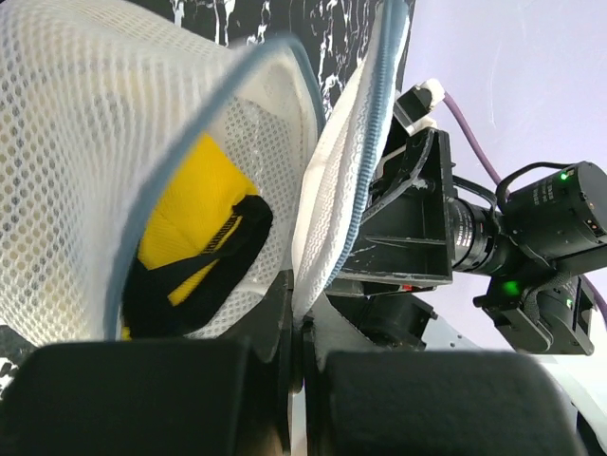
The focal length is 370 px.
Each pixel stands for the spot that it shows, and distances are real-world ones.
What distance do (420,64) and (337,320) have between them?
0.677 meters

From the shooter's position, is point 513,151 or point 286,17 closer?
point 286,17

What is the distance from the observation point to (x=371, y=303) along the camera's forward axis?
1.575 feet

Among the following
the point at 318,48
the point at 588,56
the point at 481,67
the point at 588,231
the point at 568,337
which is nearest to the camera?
the point at 588,231

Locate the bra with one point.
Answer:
(194, 214)

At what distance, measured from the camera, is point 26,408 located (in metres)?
0.030

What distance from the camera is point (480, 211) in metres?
0.277

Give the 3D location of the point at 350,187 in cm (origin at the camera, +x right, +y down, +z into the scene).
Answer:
(1.2, -1.1, 9.5)

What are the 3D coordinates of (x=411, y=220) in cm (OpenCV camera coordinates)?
(6.4, -0.6, 22.4)

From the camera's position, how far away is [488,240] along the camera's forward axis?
27.3cm

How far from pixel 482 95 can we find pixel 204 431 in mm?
717

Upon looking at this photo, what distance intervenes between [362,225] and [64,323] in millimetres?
151

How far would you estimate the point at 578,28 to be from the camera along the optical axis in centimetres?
54.0

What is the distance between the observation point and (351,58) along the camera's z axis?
0.443 m

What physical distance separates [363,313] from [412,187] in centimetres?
28.4

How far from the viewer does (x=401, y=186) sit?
0.718 feet

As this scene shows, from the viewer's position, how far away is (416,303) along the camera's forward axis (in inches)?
18.51

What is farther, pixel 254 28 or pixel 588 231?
pixel 254 28
